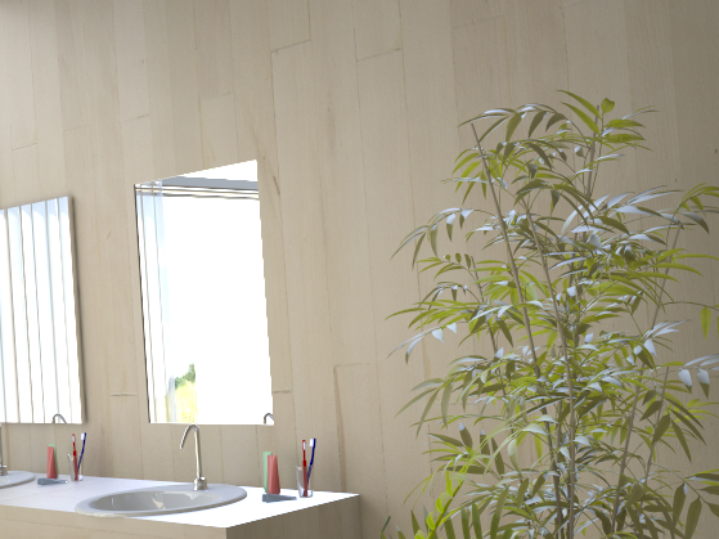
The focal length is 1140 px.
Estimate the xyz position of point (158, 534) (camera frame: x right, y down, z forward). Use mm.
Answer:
(-568, 752, 3255)

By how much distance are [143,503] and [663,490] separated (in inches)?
70.6

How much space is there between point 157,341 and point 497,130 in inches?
64.0

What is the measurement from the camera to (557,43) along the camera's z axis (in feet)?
9.71

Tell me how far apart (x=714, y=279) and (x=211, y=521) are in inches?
59.4

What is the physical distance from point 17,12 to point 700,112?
119 inches

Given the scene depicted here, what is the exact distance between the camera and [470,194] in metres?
3.16

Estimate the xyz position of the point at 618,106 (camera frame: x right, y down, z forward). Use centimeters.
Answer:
(65, -41, 284)

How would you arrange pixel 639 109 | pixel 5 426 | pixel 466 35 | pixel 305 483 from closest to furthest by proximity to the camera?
pixel 639 109 → pixel 466 35 → pixel 305 483 → pixel 5 426

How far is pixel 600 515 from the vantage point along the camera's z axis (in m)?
2.41

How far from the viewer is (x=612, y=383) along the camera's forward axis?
2.21m

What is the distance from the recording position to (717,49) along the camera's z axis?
2.66 m

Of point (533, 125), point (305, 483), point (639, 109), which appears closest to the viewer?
point (533, 125)

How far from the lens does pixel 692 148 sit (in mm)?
2705

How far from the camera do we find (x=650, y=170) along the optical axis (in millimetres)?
2781

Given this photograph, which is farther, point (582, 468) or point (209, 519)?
point (209, 519)

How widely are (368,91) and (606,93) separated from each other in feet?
2.67

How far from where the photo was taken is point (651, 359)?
7.27 feet

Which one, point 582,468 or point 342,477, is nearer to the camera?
point 582,468

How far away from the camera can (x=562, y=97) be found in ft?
9.67

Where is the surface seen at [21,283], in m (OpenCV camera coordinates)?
(-1.36, 0.06, 4.65)

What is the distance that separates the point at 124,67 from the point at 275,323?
1198mm
